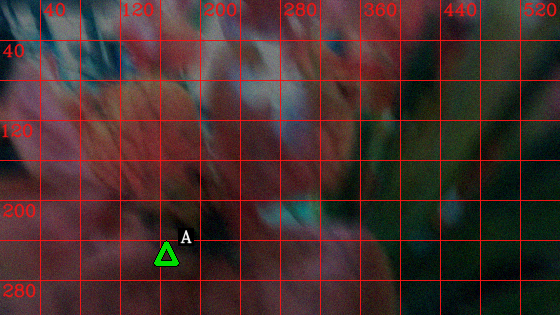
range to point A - 61 mm
